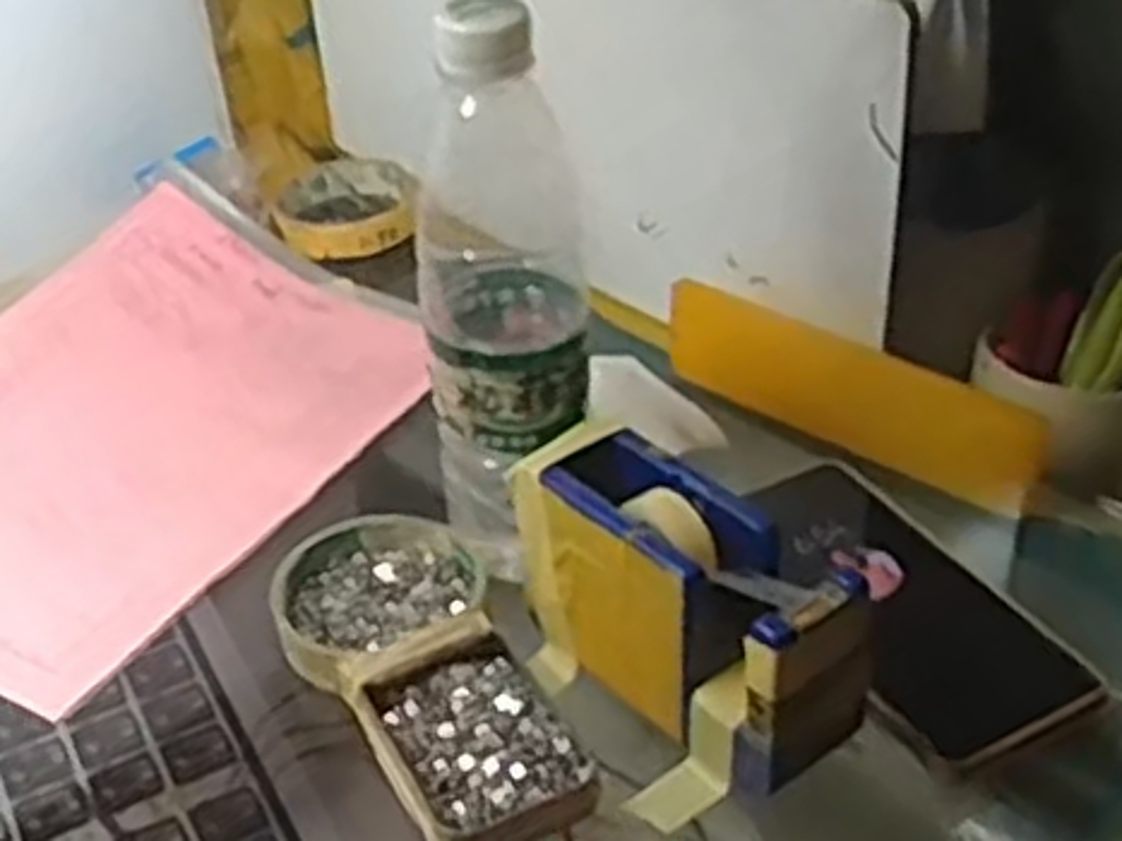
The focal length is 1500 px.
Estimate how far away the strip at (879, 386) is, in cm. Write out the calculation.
Edges: (668, 325), (1041, 475)
Real size ~ 17.8 cm
Size in pixels = sqrt((1041 - 668)**2 + (475 - 325)**2) = 402 px
Distance from the camera = focal length * real size / size in pixels = 1500 * 17.8 / 402 = 66.4 cm
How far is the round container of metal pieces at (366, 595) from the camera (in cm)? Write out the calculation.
Edges: (287, 663), (466, 550)
Real size ~ 8.4 cm
Size in pixels = sqrt((466 - 287)**2 + (663 - 550)**2) = 212 px
Distance from the camera = focal length * real size / size in pixels = 1500 * 8.4 / 212 = 59.4 cm
